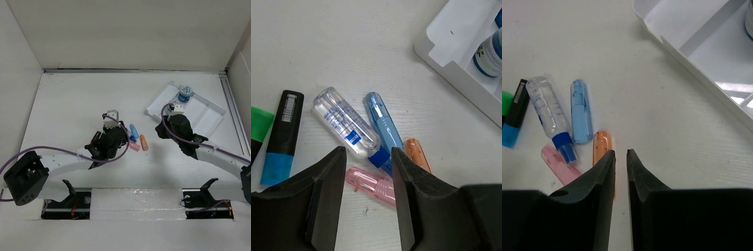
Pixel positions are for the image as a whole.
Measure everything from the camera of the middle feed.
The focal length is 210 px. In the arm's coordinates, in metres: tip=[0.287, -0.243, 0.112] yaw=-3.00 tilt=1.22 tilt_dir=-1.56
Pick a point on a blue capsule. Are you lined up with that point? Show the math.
Blue capsule: at (383, 125)
Where the gripper would land if lowered vertically: (343, 167)
Offset right in the image ≈ 0.045 m
Offset up in the image ≈ 0.050 m
Image right, in the arm's axes = (cos(yaw), sin(yaw)) = (cos(-3.00), sin(-3.00)) = (-0.990, -0.141)
Image up, in the arm's axes = (-sin(yaw), cos(yaw)) = (0.141, -0.990)
Move = offset right × image right + offset up × image up = 0.045 × (-0.990, -0.141) + 0.050 × (0.141, -0.990) = (-0.037, -0.056) m
New position = tip + move = (0.287, -0.243) + (-0.037, -0.056) = (0.250, -0.299) m
Distance to move = √((-0.037)² + (-0.056)²) = 0.067 m
Lined up (within 0.02 m)? 0.067 ≥ 0.02, so no
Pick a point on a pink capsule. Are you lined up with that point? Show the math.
Pink capsule: at (372, 186)
Where the gripper would land if lowered vertically: (343, 167)
Offset right in the image ≈ 0.033 m
Offset up in the image ≈ -0.023 m
Image right, in the arm's axes = (cos(yaw), sin(yaw)) = (cos(-3.00), sin(-3.00)) = (-0.990, -0.141)
Image up, in the arm's axes = (-sin(yaw), cos(yaw)) = (0.141, -0.990)
Move = offset right × image right + offset up × image up = 0.033 × (-0.990, -0.141) + (-0.023) × (0.141, -0.990) = (-0.036, 0.018) m
New position = tip + move = (0.287, -0.243) + (-0.036, 0.018) = (0.251, -0.225) m
Distance to move = √((-0.036)² + 0.018²) = 0.040 m
Lined up (within 0.02 m)? 0.040 ≥ 0.02, so no
